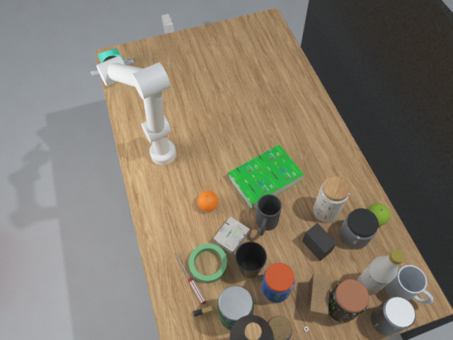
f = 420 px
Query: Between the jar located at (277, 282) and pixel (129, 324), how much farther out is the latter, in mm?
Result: The front-to-back separation from the jar located at (277, 282) back to pixel (129, 324) is 777mm.
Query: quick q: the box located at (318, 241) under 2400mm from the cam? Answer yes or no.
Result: Yes.
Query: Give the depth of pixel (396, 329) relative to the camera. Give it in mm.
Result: The camera depth at pixel (396, 329) is 957mm.
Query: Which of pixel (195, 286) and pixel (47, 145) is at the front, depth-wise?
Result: Looking at pixel (195, 286) and pixel (47, 145), what sits nearer the lens is pixel (195, 286).
